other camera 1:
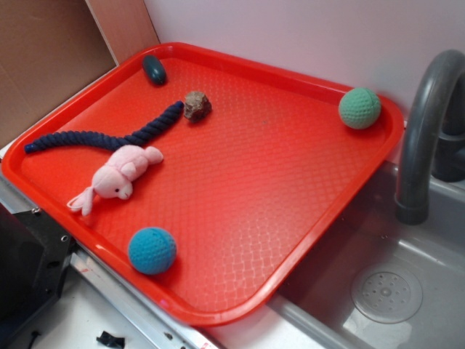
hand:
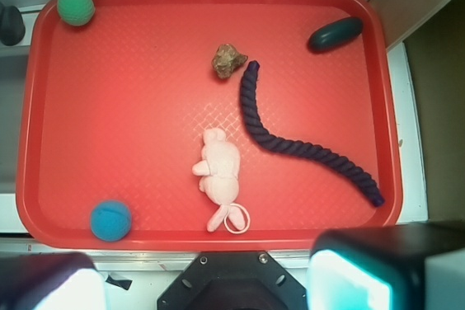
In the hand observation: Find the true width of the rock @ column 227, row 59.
My estimate is 31 millimeters.
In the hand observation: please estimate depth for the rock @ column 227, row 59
279 millimeters from the camera.
